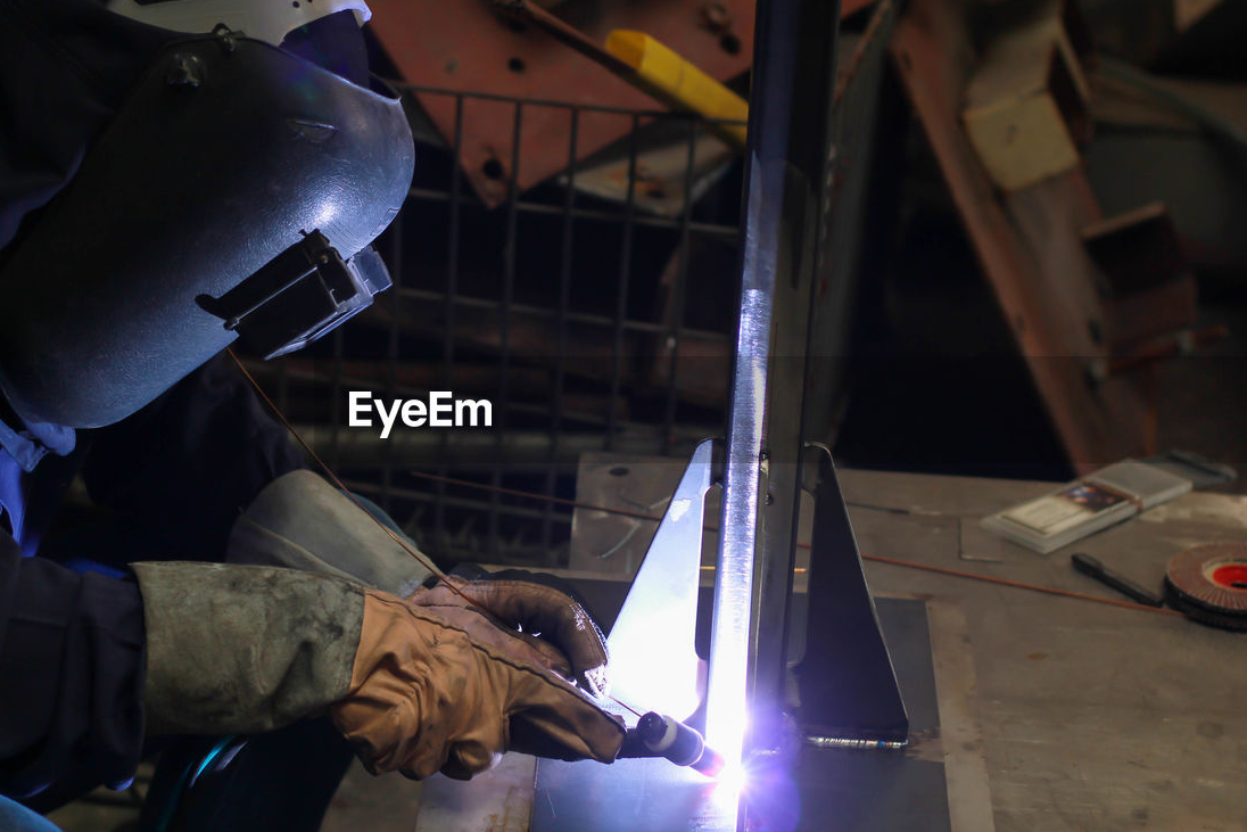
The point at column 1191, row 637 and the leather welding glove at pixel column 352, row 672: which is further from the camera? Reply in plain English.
That would be the point at column 1191, row 637.
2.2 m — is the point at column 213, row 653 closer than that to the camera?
Yes
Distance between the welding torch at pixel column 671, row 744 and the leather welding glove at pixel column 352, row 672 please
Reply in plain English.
~0.21 m
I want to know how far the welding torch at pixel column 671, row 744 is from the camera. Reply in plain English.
Around 1.30 m.
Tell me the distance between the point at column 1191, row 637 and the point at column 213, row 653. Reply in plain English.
Approximately 0.78 m.
